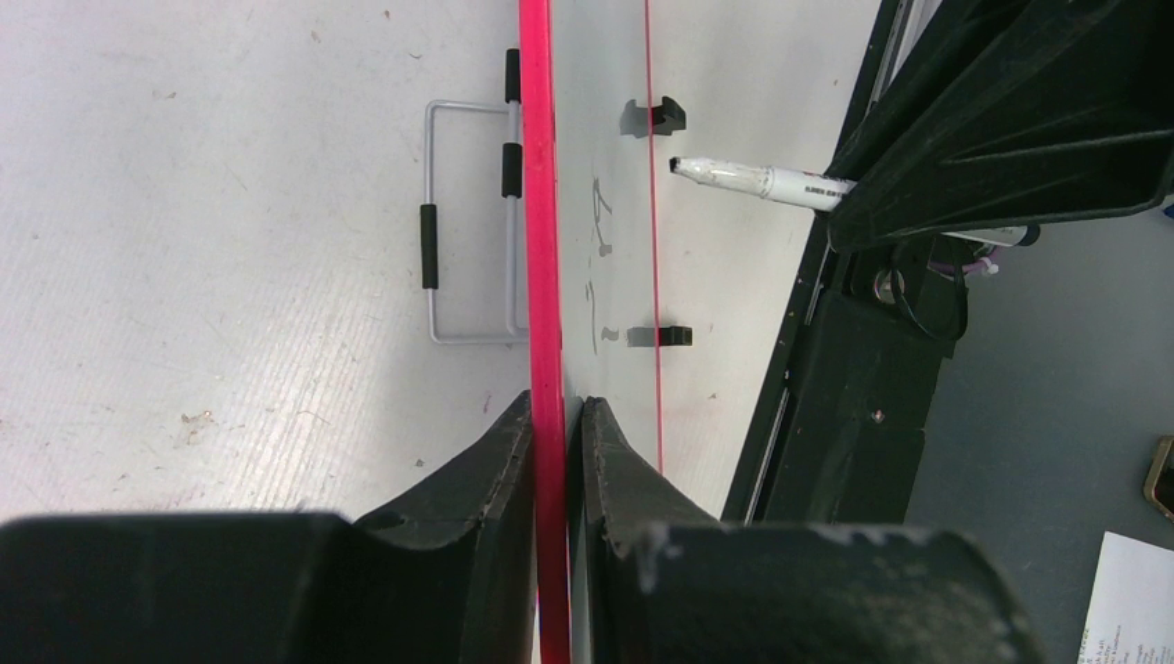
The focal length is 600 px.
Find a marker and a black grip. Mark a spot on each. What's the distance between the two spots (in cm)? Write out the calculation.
Marker: pixel (784, 186), depth ≈ 17.3 cm
Black grip: pixel (429, 262), depth ≈ 37.6 cm
Difference across the image ≈ 15.5 cm
Depth difference = 37.6 − 17.3 = 20.3 cm
Straight-line distance = √(difference across the image² + depth difference²) = √(15.5² + 20.3²) = 25.5 cm
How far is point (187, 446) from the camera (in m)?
0.339
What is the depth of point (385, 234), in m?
0.371
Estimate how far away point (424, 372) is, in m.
0.379
